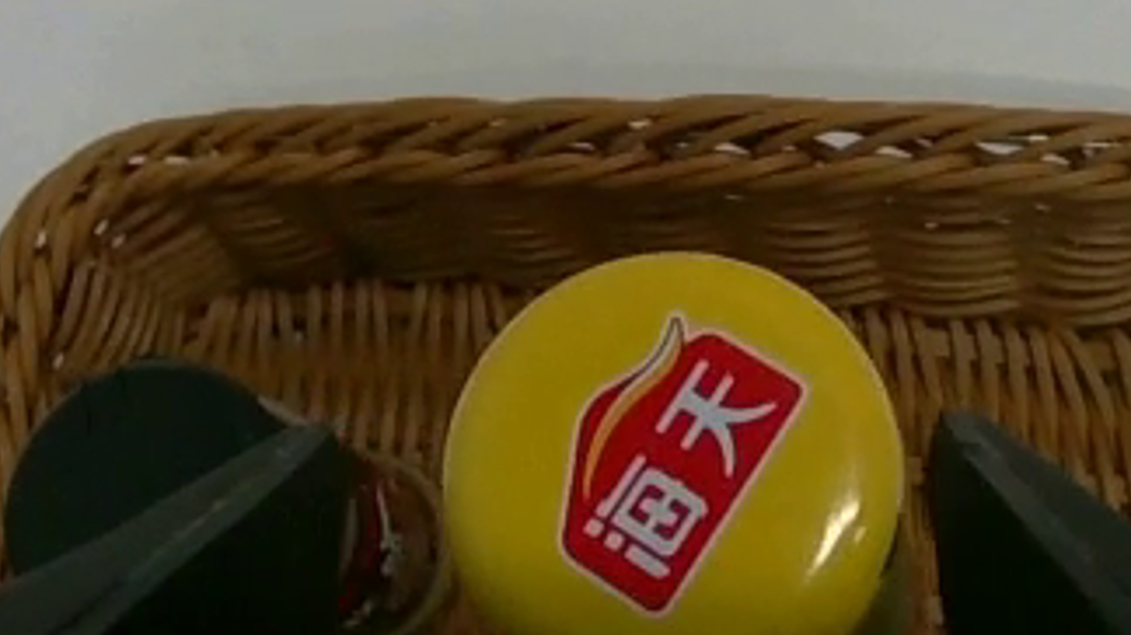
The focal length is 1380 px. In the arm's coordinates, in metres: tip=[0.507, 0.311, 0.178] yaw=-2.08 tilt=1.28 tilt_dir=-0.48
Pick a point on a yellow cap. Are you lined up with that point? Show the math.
Yellow cap: at (675, 472)
Where the gripper would land if it went straight down: (633, 451)
Offset right in the picture ~ 0.010 m
Offset up in the picture ~ -0.016 m
Picture right, in the arm's axes = (cos(yaw), sin(yaw)) = (cos(-2.08), sin(-2.08)) = (-0.487, -0.873)
Picture up, in the arm's axes = (-sin(yaw), cos(yaw)) = (0.873, -0.487)
Move = offset right * picture right + offset up * picture up = 0.010 * (-0.487, -0.873) + (-0.016) * (0.873, -0.487) = (-0.019, -0.001) m
Target = tip + move = (0.507, 0.311) + (-0.019, -0.001) = (0.488, 0.310) m
Length of the move = sqrt((-0.019)**2 + (-0.001)**2) = 0.019 m
Lined up (within 0.02 m)? 0.019 < 0.02, so yes
